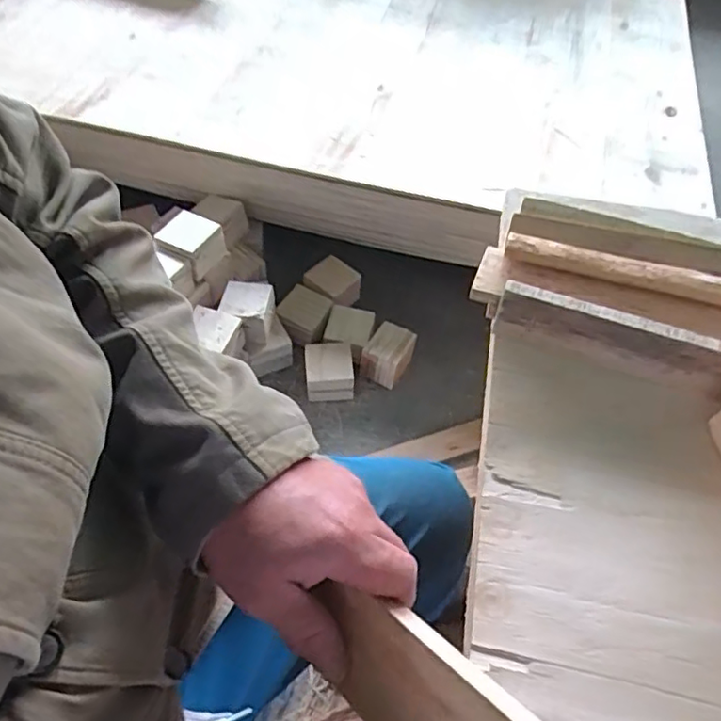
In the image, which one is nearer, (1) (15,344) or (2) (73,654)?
(1) (15,344)

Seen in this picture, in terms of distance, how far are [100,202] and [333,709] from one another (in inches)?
33.16

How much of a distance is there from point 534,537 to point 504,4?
208.5 cm

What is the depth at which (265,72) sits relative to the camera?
58.12 inches

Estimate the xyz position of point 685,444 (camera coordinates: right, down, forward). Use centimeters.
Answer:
(28.0, 7.2, 53.2)

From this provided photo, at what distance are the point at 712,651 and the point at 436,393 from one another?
93.6 cm

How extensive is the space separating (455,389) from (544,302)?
78.8 cm

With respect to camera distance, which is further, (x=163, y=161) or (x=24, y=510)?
(x=163, y=161)

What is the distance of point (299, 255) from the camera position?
4.751ft

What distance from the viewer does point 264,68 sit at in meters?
1.492

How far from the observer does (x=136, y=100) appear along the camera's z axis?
142.3 cm

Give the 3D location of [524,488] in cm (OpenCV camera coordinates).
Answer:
(13.1, 10.2, 49.5)

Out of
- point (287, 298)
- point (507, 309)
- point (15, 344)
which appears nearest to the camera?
point (15, 344)

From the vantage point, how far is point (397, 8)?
1.873m

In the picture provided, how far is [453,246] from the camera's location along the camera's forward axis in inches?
54.75

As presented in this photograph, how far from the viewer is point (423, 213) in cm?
134.8

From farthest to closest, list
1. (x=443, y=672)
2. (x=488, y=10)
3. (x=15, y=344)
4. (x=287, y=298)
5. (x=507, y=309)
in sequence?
(x=488, y=10) → (x=287, y=298) → (x=507, y=309) → (x=443, y=672) → (x=15, y=344)

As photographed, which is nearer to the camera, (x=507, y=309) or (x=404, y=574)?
(x=404, y=574)

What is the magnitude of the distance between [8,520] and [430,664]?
0.671ft

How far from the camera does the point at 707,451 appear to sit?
1.733 ft

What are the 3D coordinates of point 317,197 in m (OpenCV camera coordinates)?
(-0.095, -0.363, 1.374)

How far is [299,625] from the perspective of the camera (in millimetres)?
330
